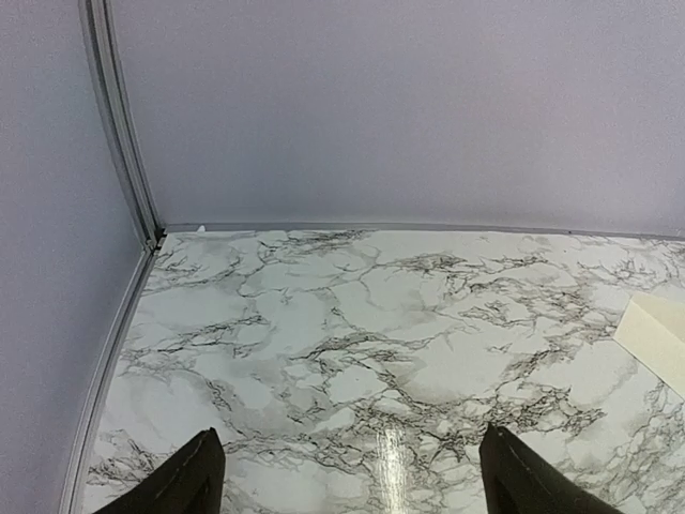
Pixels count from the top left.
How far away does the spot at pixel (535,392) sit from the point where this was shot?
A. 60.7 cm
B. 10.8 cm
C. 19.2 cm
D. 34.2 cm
D

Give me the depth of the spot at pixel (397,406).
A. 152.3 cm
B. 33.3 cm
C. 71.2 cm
B

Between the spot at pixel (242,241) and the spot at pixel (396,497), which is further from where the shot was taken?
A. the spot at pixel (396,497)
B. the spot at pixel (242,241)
B

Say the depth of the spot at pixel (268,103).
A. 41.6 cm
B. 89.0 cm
A

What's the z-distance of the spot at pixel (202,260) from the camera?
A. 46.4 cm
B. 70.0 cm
A

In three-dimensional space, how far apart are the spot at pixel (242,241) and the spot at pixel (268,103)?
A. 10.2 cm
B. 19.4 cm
B

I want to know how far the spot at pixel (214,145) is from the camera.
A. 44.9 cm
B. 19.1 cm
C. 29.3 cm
A

